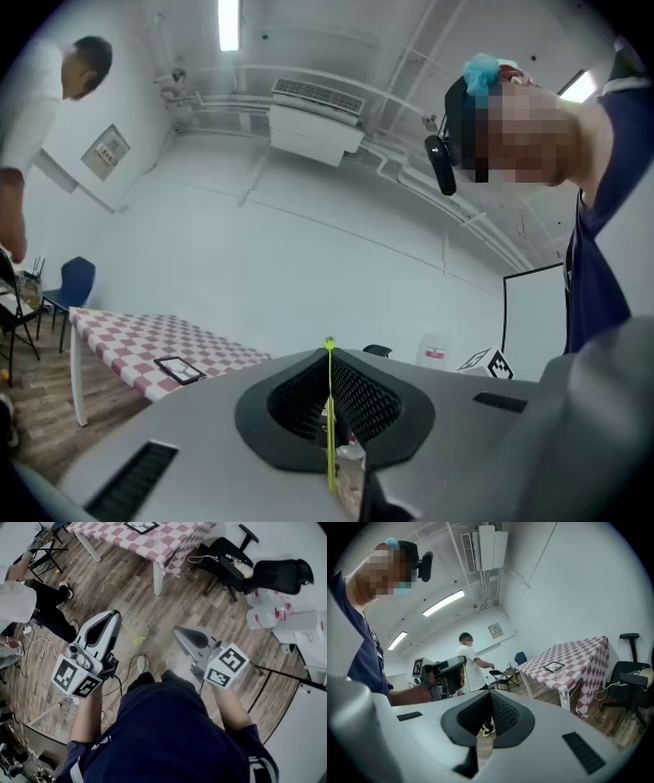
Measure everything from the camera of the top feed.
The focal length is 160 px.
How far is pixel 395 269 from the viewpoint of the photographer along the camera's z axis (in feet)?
5.65

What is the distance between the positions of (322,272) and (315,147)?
4.523ft

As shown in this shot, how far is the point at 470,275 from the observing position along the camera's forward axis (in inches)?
76.70

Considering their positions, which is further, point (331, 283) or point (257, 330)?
point (331, 283)

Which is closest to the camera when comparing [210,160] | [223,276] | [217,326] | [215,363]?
[215,363]

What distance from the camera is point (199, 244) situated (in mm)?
1397

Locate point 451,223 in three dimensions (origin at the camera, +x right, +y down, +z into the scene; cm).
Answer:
(194.8, -60.0, 215.5)

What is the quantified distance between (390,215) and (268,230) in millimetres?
1461

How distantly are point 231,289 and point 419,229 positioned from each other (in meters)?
2.31

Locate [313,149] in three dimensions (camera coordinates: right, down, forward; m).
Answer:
(-0.153, -1.256, 1.628)

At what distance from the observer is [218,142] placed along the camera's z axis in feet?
5.87

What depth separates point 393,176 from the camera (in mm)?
1642

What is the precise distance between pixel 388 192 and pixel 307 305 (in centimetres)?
180.5

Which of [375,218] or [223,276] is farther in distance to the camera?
[375,218]

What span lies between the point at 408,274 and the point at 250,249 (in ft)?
5.62

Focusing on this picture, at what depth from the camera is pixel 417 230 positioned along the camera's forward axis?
6.432 feet

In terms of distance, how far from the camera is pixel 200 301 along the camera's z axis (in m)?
1.25

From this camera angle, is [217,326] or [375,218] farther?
[375,218]

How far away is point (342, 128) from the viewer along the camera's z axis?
1327mm

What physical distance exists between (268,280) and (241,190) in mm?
1115

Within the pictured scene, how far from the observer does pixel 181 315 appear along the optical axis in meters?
1.18

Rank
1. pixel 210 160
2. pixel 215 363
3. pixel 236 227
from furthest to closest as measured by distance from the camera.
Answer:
pixel 210 160 > pixel 236 227 > pixel 215 363

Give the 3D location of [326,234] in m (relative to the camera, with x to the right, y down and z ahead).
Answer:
(-0.006, -0.276, 1.679)
